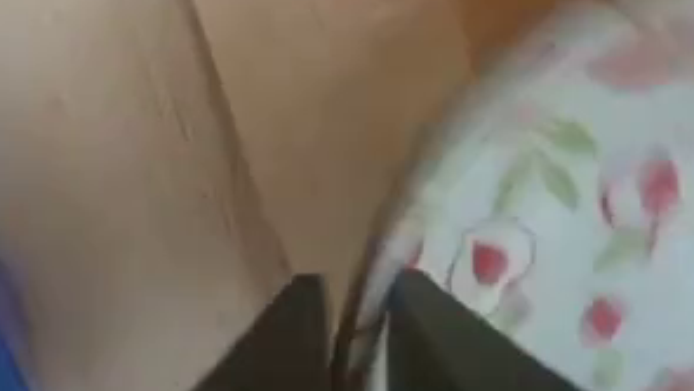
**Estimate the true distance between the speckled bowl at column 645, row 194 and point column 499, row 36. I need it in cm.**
I'd say 4.0 cm.

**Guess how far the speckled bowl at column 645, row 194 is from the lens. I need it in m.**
That's 0.139 m.

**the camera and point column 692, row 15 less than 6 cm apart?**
No

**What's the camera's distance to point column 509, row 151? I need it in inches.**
Its depth is about 5.0 in.

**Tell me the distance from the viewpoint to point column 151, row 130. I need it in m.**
About 0.141 m.

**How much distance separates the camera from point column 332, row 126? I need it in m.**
The camera is 0.147 m from point column 332, row 126.

